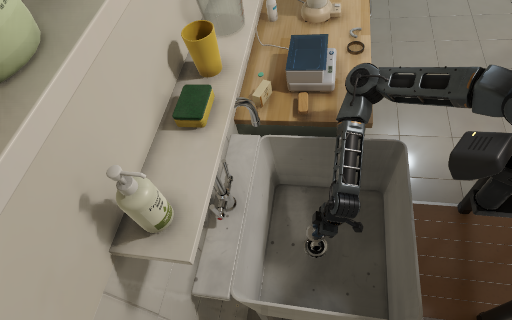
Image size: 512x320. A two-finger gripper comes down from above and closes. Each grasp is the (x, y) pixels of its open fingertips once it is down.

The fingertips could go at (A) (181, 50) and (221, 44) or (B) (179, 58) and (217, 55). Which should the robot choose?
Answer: A

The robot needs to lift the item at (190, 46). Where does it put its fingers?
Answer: [[182, 43], [222, 39]]

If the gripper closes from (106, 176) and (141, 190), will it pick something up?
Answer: No

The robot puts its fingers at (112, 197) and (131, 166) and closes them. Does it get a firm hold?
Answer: Yes

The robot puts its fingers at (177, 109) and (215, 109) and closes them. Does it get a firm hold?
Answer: Yes

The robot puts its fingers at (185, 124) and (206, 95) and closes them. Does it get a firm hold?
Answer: No

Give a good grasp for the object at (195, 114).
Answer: [[172, 122], [211, 121]]

